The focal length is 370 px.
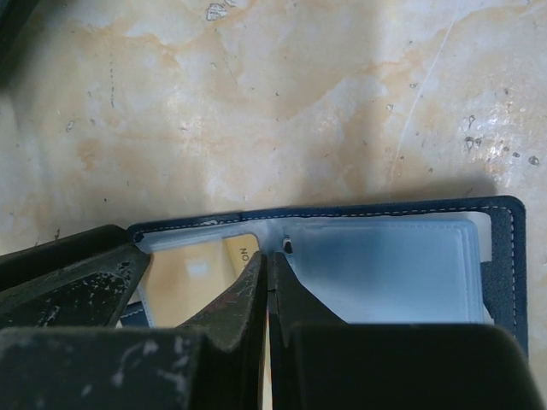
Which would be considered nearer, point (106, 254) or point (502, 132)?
point (502, 132)

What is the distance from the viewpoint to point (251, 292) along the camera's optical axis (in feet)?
0.32

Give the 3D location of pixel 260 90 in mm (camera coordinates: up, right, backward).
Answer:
(43, -5, -140)

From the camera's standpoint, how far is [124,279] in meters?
0.15

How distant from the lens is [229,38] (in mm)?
137

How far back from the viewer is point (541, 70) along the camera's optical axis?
0.11 meters

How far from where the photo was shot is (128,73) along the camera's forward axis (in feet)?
0.50

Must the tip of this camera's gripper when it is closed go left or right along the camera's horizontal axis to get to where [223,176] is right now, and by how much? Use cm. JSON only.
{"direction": "left", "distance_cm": 1.9}

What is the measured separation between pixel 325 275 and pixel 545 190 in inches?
3.24

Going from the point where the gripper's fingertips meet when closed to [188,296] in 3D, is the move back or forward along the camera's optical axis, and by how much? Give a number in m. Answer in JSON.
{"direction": "forward", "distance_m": 0.020}

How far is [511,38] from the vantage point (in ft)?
0.37

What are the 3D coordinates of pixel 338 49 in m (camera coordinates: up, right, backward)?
(0.054, 0.022, -0.128)

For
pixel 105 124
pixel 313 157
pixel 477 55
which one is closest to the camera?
pixel 477 55

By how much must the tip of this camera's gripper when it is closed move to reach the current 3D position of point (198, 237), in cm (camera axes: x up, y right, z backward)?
(0.7, -3.1, -1.2)

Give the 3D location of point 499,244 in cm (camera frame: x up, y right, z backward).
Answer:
(-1.4, 7.8, -12.5)

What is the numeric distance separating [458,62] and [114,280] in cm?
14.7

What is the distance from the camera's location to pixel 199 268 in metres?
0.16

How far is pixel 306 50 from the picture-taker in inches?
5.15

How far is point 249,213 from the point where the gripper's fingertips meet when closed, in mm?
21

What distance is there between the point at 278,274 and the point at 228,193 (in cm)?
5.3

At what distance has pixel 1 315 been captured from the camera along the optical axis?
123mm

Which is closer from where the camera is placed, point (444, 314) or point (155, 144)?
point (444, 314)

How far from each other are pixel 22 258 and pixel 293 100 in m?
0.12

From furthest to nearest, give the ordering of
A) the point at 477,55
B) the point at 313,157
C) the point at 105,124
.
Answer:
the point at 105,124
the point at 313,157
the point at 477,55

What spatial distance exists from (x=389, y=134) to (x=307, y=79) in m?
0.04

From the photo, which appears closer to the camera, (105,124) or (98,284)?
(98,284)

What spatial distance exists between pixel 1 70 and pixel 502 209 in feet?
0.72
